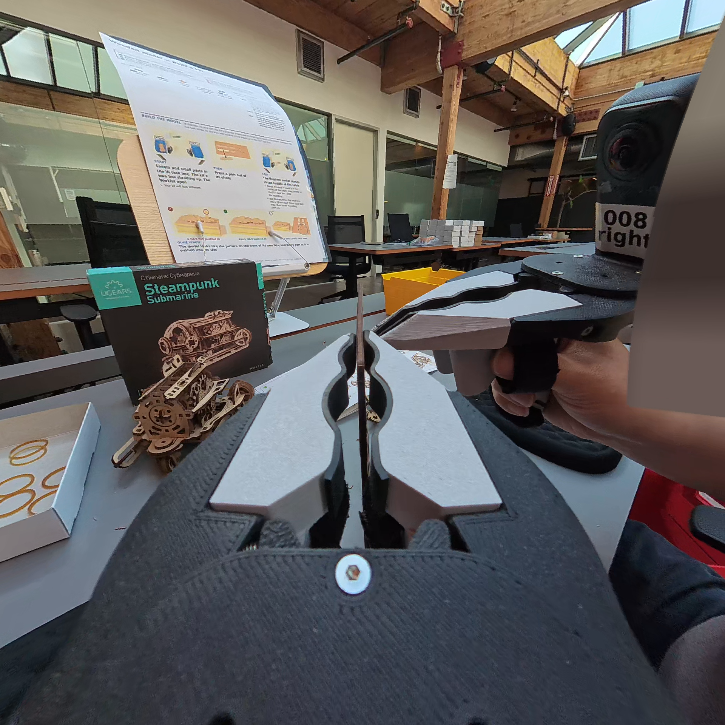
Depth reading at the thin wooden parts sheet @ 360,310? Use a full sentence. The distance between the lens and the thin wooden parts sheet @ 360,310 is 18.7 centimeters.
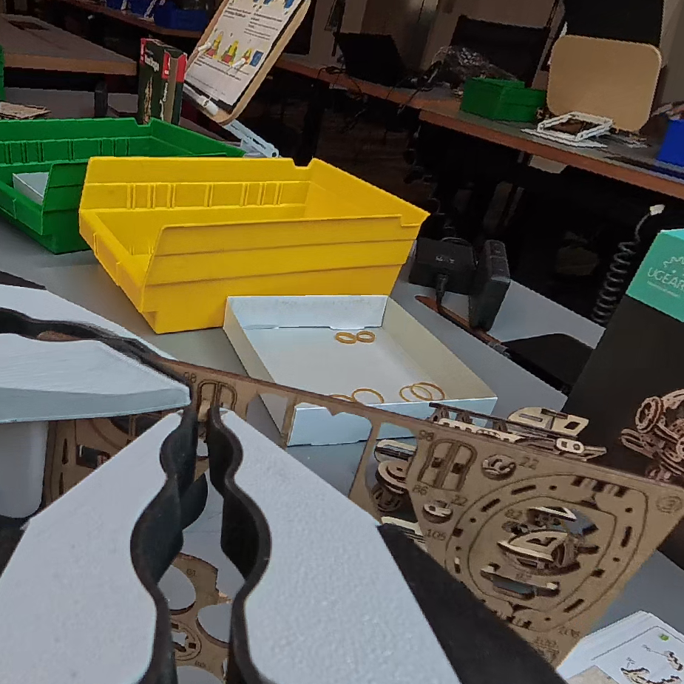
Depth reading at the sheet @ 498,513? Use a full sentence. The distance between the lens and the sheet @ 498,513 is 15.8 centimeters.
